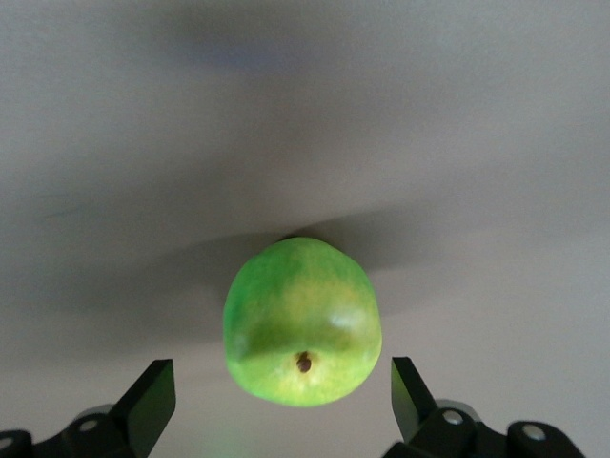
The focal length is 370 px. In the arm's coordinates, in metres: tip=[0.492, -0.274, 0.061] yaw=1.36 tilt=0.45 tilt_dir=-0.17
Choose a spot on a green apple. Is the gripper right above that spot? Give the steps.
Green apple: at (302, 320)
Spot straight below the gripper: (283, 361)
Gap right in the picture ≈ 0.009 m
Gap up in the picture ≈ 0.020 m
Picture right, in the arm's axes = (cos(yaw), sin(yaw)) = (cos(1.36), sin(1.36)) = (0.209, 0.978)
Picture up, in the arm's axes = (-sin(yaw), cos(yaw)) = (-0.978, 0.209)
Move = gap right × picture right + gap up × picture up = 0.009 × (0.209, 0.978) + 0.020 × (-0.978, 0.209) = (-0.018, 0.013) m
New position = tip + move = (0.492, -0.274) + (-0.018, 0.013) = (0.474, -0.261) m
Length of the move = √((-0.018)² + 0.013²) = 0.022 m
Lined up (within 0.02 m)? 0.022 ≥ 0.02, so no
